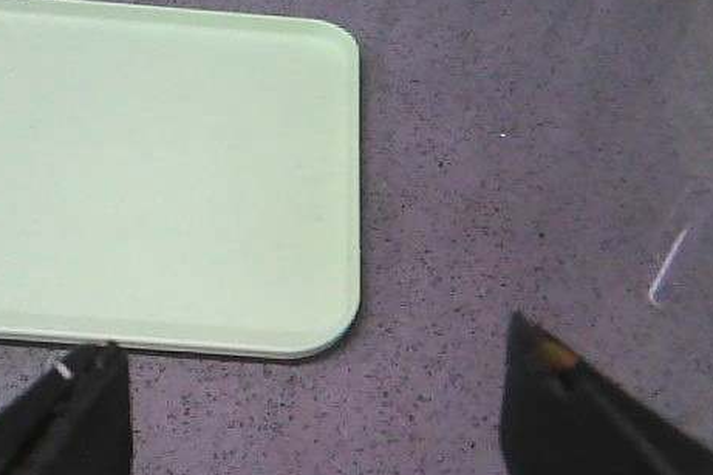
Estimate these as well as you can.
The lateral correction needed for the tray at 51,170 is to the left.
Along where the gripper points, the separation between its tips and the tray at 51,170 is 28.7 centimetres.
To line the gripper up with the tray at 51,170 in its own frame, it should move 13.7 centimetres to the left and 6.6 centimetres down.
